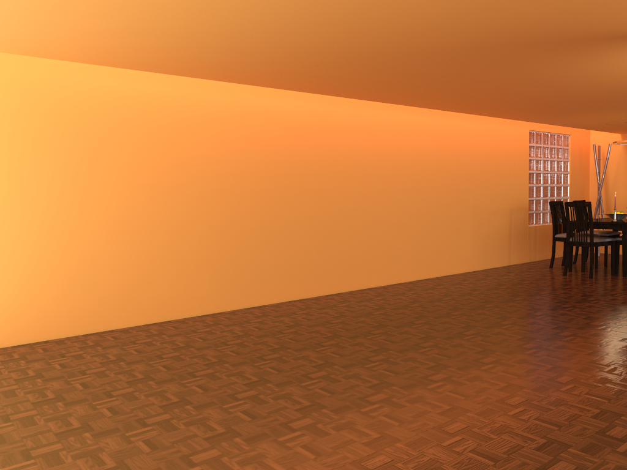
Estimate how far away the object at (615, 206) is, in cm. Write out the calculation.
Endpoints: (614, 193), (614, 221)
Real size ≈ 31.0 cm
Size in pixels = 221 - 193 = 28 px
Focal length ≈ 540 px
Distance = focal length × real size / size in pixels = 540 × 31.0 / 28 = 597.9 cm
